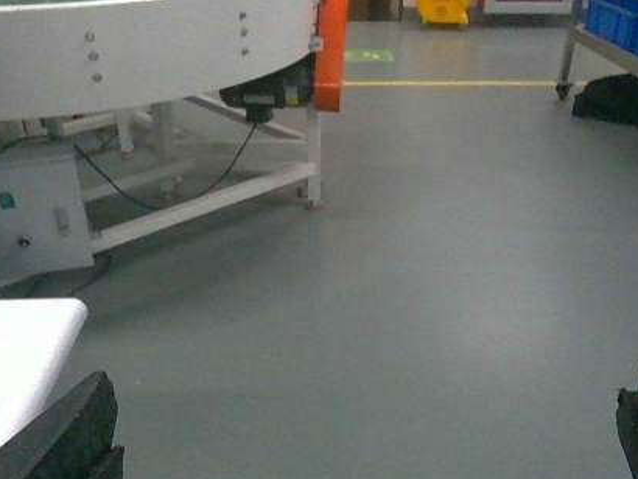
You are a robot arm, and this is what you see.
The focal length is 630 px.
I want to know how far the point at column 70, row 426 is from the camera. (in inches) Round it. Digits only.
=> 3
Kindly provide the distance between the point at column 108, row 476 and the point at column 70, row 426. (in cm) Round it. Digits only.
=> 2
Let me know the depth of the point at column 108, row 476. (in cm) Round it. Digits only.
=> 10
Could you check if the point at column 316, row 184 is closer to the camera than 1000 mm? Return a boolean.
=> False
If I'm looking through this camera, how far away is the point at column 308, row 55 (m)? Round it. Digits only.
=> 1.93
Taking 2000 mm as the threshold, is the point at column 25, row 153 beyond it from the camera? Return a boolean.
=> False
